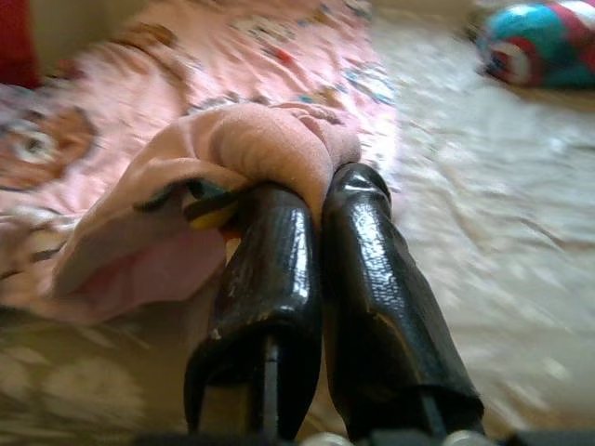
What's the distance to the spot at pixel (x=519, y=250) from the camera position? (in cm) Format: JSON
Answer:
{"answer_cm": 57.8}
Who is nearer to the camera, the spot at pixel (x=249, y=65) or the spot at pixel (x=264, y=137)? Format: JSON
Answer:
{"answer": "spot at pixel (x=264, y=137)"}
What's the range from the camera to the spot at pixel (x=76, y=60)? (in cm) Format: JSON
Answer:
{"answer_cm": 81.1}
the depth at the spot at pixel (x=573, y=314)? (in cm) Format: JSON
Answer:
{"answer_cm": 50.0}
